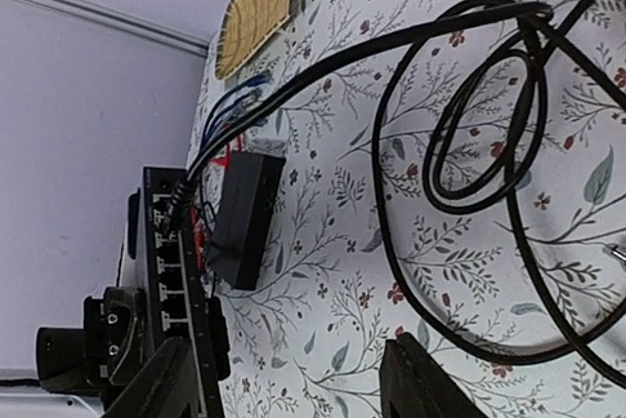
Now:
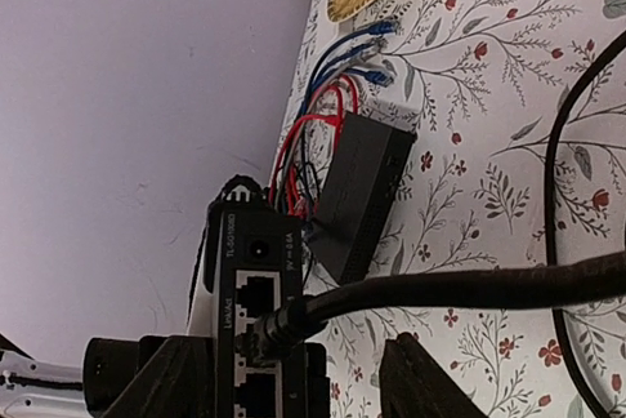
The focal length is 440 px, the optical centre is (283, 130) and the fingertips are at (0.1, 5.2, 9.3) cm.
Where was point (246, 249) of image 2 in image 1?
[157, 184]
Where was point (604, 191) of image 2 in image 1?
[414, 164]
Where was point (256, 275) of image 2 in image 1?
[163, 196]
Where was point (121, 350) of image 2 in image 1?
[67, 334]
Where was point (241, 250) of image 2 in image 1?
[154, 185]
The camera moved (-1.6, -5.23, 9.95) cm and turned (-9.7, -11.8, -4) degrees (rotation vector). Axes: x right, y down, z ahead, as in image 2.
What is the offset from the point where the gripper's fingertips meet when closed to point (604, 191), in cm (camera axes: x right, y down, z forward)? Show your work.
Same point in image 1: (414, 164)
Lens distortion: too large to triangulate
Estimated depth ≈ 20.1 cm
Right of the camera ≈ 18.2 cm
Down from the camera ≈ 3.4 cm
Offset = (right, down, depth) − fingertips = (18.2, 3.4, 20.1) − (0.1, 5.2, 9.3) = (18.1, -1.8, 10.8) cm
Is that point where the fingertips would close? no
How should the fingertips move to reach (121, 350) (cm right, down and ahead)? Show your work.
Same point in image 1: (67, 334)
Lens distortion: large, but it has little effect on this depth
Corrected for the turn = (67, 334) rotated by (9.7, 11.8, 4) degrees = (170, 228)
Shift in y = 228 − 350 = -122 px
Pixels from centre = 228 − 130 = 98 px
Depth = (focal length × move down − pixels from centre × move ahead) / shift = (440 × (-5.23) − 98 × 9.95) / (-122) = (-2301.2 − 975.1) / (-122) = -3276.3 / (-122) = 26.9 cm
Right of the camera ≈ -11.4 cm
Down from the camera ≈ 15.4 cm
Offset = (right, down, depth) − fingertips = (-11.4, 15.4, 26.9) − (0.1, 5.2, 9.3) = (-11.5, 10.2, 17.6) cm
Is that point where the fingertips would close? no
